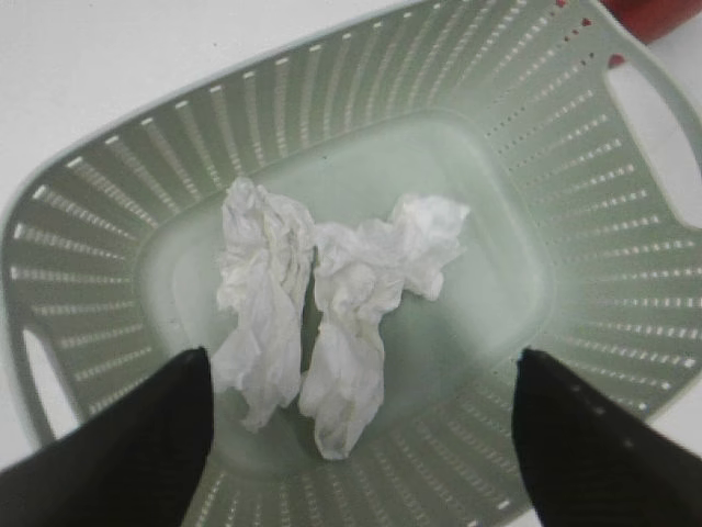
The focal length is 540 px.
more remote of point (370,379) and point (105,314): Point (370,379)
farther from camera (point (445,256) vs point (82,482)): Point (445,256)
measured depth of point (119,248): 22.3cm
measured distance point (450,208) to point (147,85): 15.3cm
